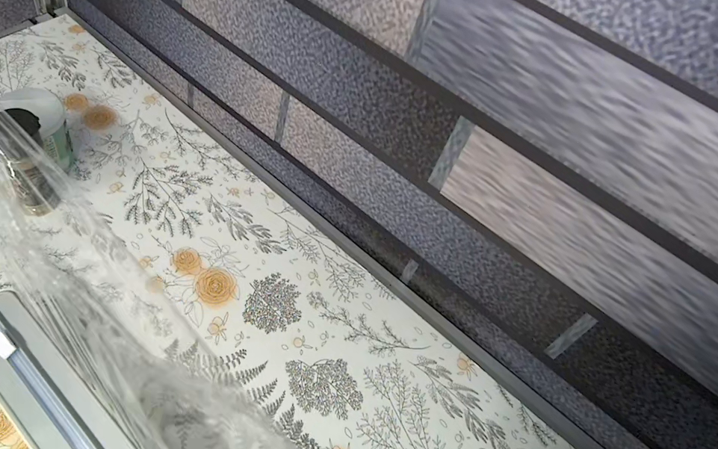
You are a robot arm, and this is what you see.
Estimate depth: point (672, 171). A rough figure will do. Tell me briefly. Answer: Its depth is about 37 centimeters.
What's the as-the-crow-flies distance from point (435, 290) to point (713, 344)? A rough figure will do. Tell me briefly. Answer: Somewhere around 24 centimeters.
Does point (594, 339) sit beyond the 20 centimeters mark from the camera? (yes/no) Answer: Yes
Identify whichever of point (202, 145) and point (713, 344) lies farther from the camera. Tell me briefly. Answer: Point (202, 145) is the more distant one.
Say how far point (594, 339) is from point (672, 171). A rough figure will do. Tell me briefly. Answer: It comes to 17 centimeters.
distance from camera to point (484, 403)? A rough figure will do. Tell me briefly. Answer: I'd say 51 centimeters.
